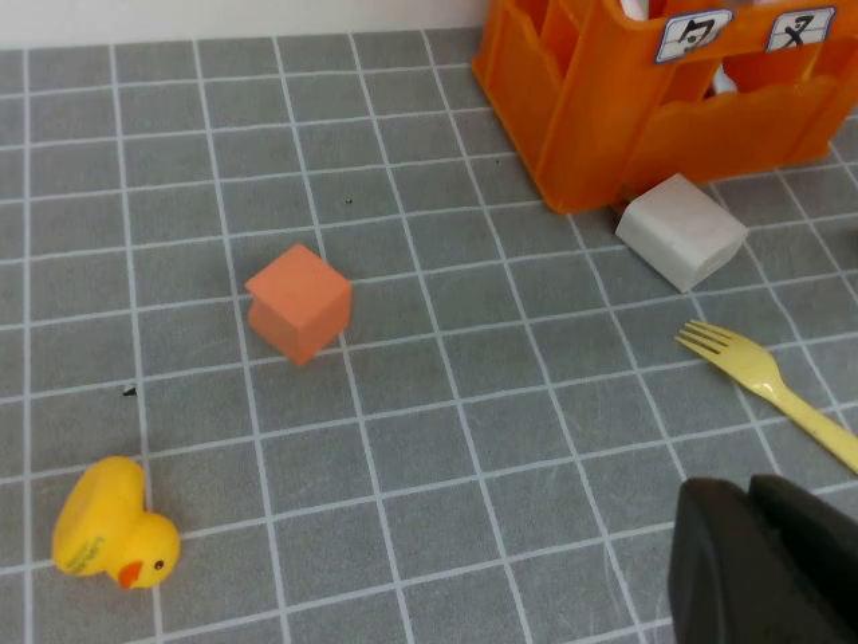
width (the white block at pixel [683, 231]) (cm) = 6
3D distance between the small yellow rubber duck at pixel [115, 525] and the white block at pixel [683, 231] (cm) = 32
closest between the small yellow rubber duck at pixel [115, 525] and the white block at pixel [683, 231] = small yellow rubber duck
